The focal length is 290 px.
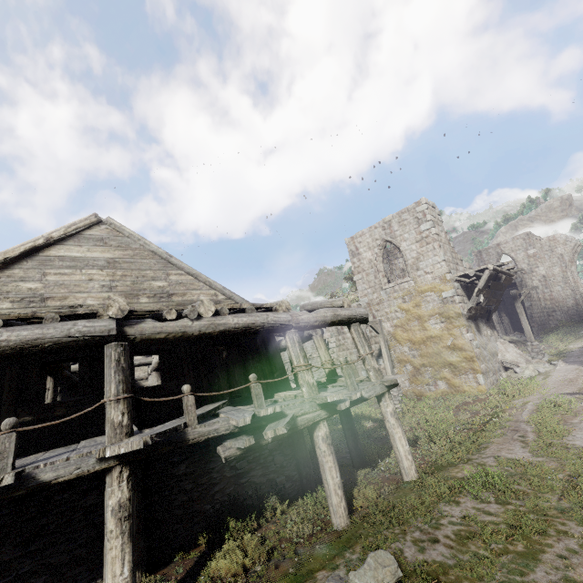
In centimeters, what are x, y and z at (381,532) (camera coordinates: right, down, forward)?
(175, 471, 570)

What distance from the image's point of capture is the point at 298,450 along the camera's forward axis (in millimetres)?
8766

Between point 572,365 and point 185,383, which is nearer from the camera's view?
point 185,383

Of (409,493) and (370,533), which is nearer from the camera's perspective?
(370,533)

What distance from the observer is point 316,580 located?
479 cm

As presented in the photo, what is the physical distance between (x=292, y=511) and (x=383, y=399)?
149 inches

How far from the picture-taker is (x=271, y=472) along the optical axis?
8.25 metres

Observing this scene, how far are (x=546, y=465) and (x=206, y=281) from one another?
10129mm

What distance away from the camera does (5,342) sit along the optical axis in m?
4.87

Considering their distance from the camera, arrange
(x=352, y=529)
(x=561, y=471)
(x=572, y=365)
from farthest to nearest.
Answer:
(x=572, y=365) → (x=561, y=471) → (x=352, y=529)

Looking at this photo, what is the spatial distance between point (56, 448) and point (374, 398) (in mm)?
18457

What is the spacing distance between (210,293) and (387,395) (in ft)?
20.7

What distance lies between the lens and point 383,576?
4.34m

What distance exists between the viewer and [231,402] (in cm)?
851

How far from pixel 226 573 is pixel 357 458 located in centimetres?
549

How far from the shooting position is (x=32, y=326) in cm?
523

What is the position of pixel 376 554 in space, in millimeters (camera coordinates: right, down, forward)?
(1348, 4159, 4613)

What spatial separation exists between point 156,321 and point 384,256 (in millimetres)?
21050

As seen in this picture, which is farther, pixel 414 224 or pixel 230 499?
pixel 414 224

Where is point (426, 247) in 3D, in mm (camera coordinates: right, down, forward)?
(8012, -2617, 17266)

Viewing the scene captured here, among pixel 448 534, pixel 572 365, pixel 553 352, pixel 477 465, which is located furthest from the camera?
pixel 553 352

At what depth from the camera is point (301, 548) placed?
6.06 m

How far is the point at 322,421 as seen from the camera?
280 inches
